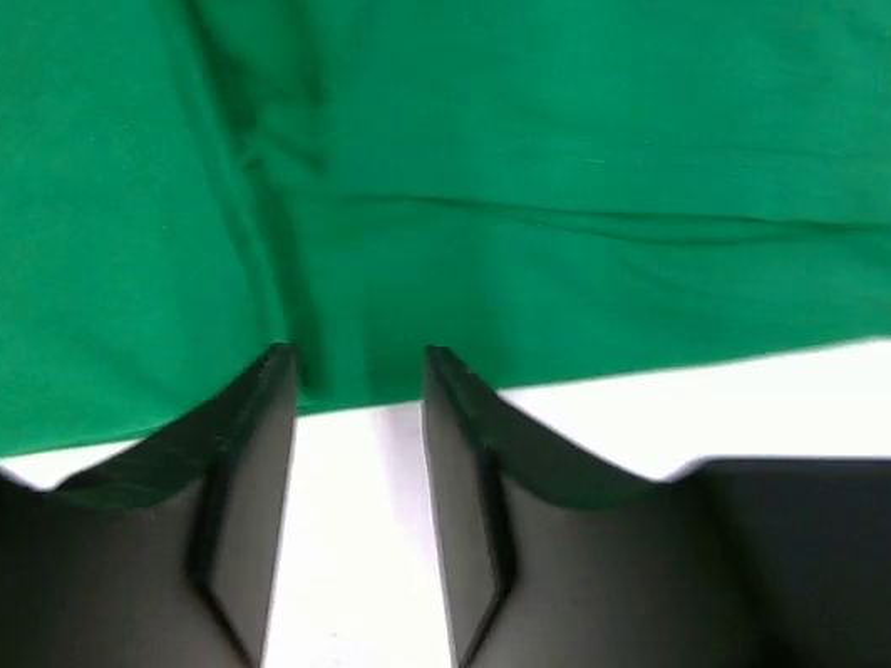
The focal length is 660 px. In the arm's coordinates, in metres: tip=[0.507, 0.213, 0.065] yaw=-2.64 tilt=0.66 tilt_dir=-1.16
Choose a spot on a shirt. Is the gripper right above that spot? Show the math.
Shirt: at (581, 66)
Spot straight below the gripper: (348, 299)
Error right in the image: about 0.067 m
Error up in the image: about 0.067 m
Image right, in the arm's axes = (cos(yaw), sin(yaw)) = (cos(-2.64), sin(-2.64)) = (-0.877, -0.481)
Image up, in the arm's axes = (-sin(yaw), cos(yaw)) = (0.481, -0.877)
Move = error right * image right + error up * image up = 0.067 * (-0.877, -0.481) + 0.067 * (0.481, -0.877) = (-0.027, -0.091) m
Target = tip + move = (0.507, 0.213) + (-0.027, -0.091) = (0.480, 0.122) m
Length of the move = sqrt((-0.027)^2 + (-0.091)^2) = 0.095 m
Lined up (within 0.02 m)? 0.095 >= 0.02, so no
